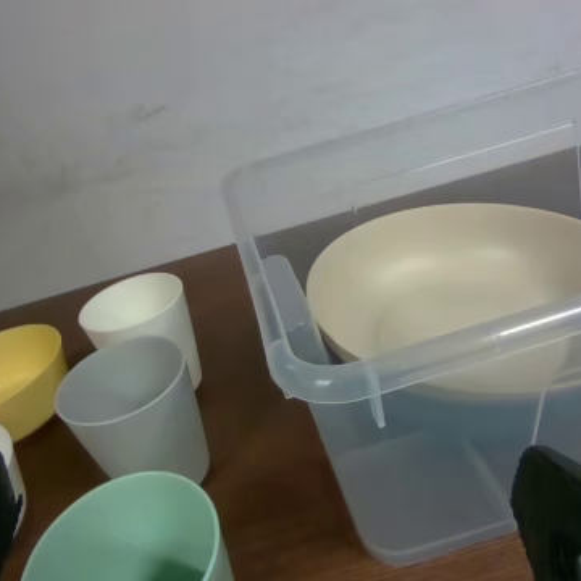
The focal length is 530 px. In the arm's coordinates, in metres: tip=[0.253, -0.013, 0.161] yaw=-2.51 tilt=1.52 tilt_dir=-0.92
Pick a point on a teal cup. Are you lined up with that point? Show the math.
Teal cup: at (136, 533)
Where the gripper would land if it went straight down: below the image
Gap right in the image ≈ -0.090 m
Gap up in the image ≈ 0.084 m
Image right, in the arm's axes = (cos(yaw), sin(yaw)) = (cos(-2.51), sin(-2.51)) = (-0.807, -0.590)
Image up, in the arm's axes = (-sin(yaw), cos(yaw)) = (0.590, -0.807)
Move = gap right * image right + gap up * image up = -0.090 * (-0.807, -0.590) + 0.084 * (0.590, -0.807) = (0.122, -0.015) m
New position = tip + move = (0.253, -0.013) + (0.122, -0.015) = (0.375, -0.028) m
Length of the move = sqrt(0.122^2 + (-0.015)^2) = 0.123 m
Lined up (within 0.02 m)? 0.123 >= 0.02, so no
